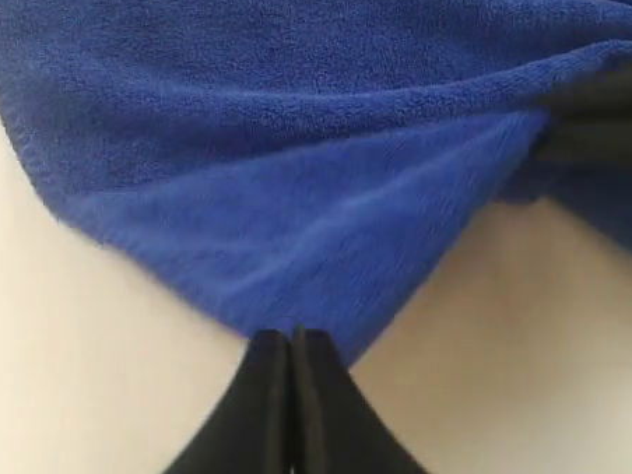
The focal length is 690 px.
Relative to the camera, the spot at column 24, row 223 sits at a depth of 20 centimeters.
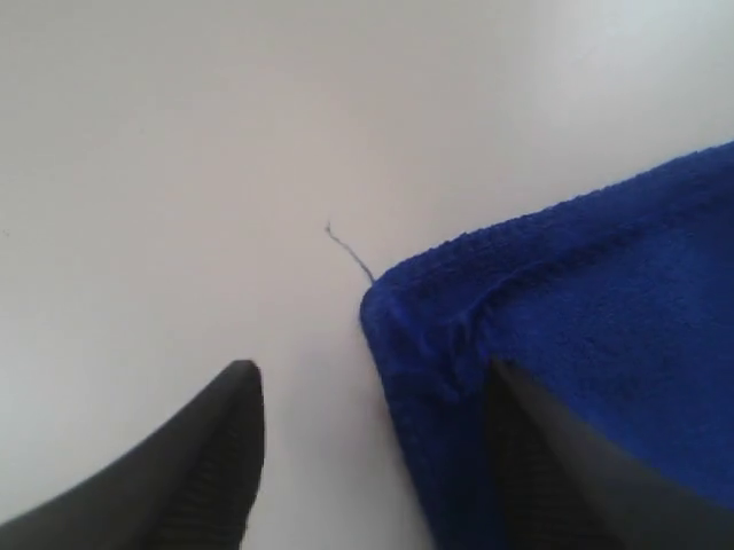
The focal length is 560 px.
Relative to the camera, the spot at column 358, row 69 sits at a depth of 19 centimeters.
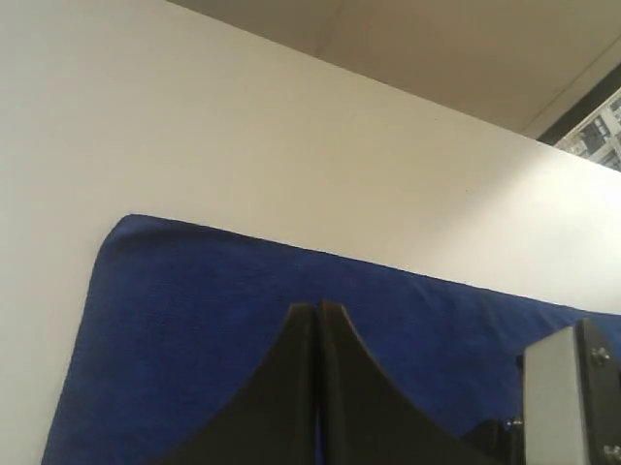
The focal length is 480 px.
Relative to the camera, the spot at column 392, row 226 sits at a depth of 50 centimeters.
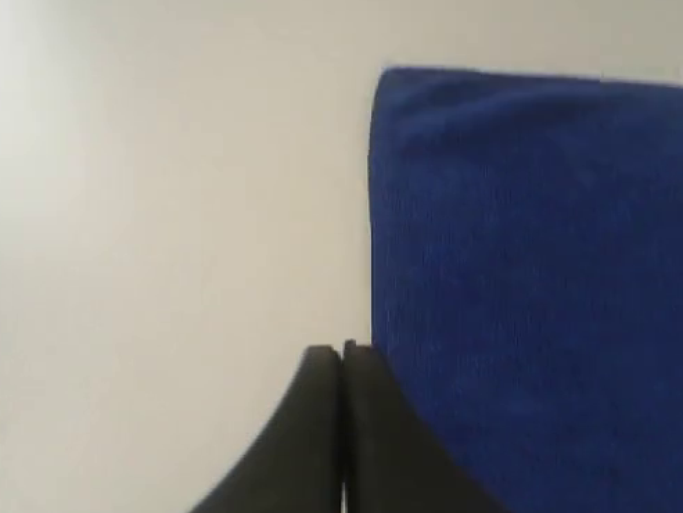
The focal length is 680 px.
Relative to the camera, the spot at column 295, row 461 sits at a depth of 8 centimeters.
